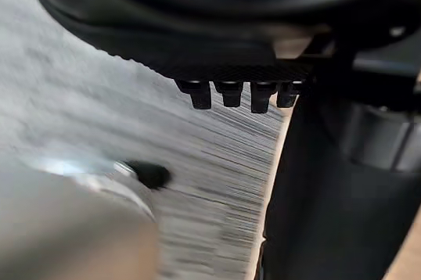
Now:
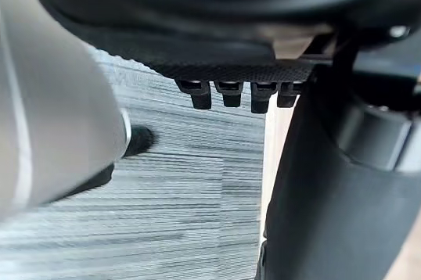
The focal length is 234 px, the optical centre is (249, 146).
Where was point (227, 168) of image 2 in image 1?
[227, 214]
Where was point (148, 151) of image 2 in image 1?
[162, 186]
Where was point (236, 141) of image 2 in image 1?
[241, 191]
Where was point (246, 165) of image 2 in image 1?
[245, 215]
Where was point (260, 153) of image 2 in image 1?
[260, 206]
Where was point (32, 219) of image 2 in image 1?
hidden
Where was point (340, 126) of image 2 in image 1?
on the gripper
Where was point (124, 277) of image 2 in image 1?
out of view
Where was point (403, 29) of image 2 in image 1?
on the gripper
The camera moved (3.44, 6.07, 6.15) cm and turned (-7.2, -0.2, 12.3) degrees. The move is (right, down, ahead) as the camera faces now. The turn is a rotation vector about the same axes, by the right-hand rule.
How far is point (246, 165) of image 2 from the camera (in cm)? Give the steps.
In image 1: (245, 215)
Lens distortion: small
Corrected for the turn = (245, 215) rotated by (7.2, 0.2, -12.3) degrees = (257, 183)
Shift in y = 183 - 165 = 18 px
Pixels from centre = 183 - 146 = 37 px
Depth = (focal length * move down - pixels from centre * move ahead) / shift = (234 * 6.07 - 37 * 6.15) / 18 = (1420.38 - 227.55) / 18 = 1192.83 / 18 = 66.3 cm
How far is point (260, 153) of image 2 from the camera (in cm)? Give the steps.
In image 1: (260, 206)
Lens distortion: small
Corrected for the turn = (260, 206) rotated by (7.2, 0.2, -12.3) degrees = (270, 172)
Shift in y = 172 - 153 = 19 px
Pixels from centre = 172 - 146 = 26 px
Depth = (focal length * move down - pixels from centre * move ahead) / shift = (234 * 6.07 - 26 * 6.15) / 19 = (1420.38 - 159.9) / 19 = 1260.48 / 19 = 66.3 cm
